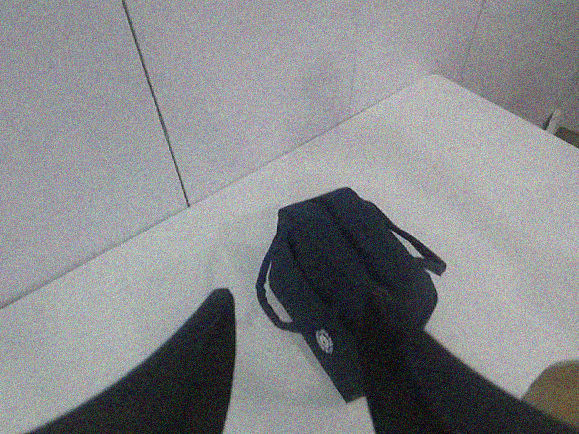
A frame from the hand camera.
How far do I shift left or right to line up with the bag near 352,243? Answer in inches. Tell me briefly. 2.7 inches right, more or less.
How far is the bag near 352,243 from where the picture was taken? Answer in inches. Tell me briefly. 20.7 inches or so.
